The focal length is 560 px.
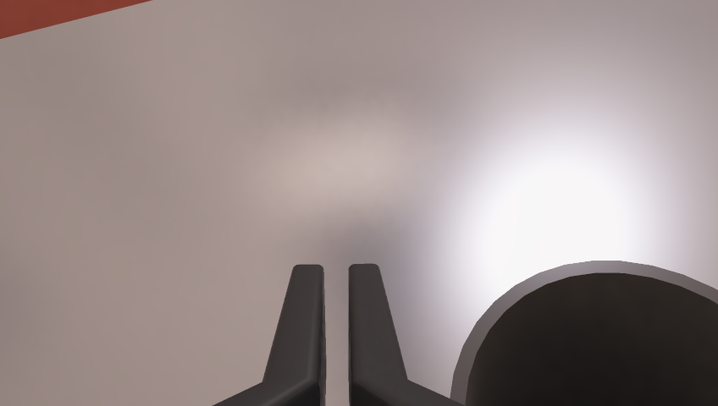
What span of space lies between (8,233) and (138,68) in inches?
4.50

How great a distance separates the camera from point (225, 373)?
211 millimetres

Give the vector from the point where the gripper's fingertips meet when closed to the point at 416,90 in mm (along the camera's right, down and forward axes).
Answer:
(33, -77, 199)

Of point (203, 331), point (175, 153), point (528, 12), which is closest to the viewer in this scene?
point (203, 331)

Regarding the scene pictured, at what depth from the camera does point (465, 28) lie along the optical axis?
312mm

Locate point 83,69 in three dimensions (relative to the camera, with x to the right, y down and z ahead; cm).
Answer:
(-15.9, -7.7, 32.2)

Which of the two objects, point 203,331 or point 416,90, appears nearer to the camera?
point 203,331

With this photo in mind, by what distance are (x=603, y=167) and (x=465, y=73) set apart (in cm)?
8.6

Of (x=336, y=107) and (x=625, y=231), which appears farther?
(x=336, y=107)

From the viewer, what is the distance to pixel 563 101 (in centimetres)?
27.4

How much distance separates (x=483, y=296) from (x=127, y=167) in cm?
18.1

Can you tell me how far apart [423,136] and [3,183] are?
0.684 feet

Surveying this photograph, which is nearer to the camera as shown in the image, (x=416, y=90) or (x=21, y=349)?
(x=21, y=349)

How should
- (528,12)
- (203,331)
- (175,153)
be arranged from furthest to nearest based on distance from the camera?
1. (528,12)
2. (175,153)
3. (203,331)

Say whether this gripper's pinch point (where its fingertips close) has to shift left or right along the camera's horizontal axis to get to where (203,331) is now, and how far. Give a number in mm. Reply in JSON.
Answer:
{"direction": "left", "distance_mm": 58}

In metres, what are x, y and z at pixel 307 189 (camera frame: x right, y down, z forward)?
(-0.024, -0.006, 0.257)

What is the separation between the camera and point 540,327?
0.441 feet

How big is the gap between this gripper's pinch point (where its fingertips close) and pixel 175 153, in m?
0.213

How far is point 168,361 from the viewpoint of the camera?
0.216 meters

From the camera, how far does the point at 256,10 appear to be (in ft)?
1.112

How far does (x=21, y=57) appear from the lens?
334 millimetres

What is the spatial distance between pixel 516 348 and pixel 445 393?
7.1 cm

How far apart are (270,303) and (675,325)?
147 millimetres

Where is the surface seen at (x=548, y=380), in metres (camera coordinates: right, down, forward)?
(0.054, 0.051, 0.160)

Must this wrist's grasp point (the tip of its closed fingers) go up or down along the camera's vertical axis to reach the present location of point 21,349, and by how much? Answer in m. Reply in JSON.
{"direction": "down", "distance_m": 0.040}

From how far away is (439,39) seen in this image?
308mm

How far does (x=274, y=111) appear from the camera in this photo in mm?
288
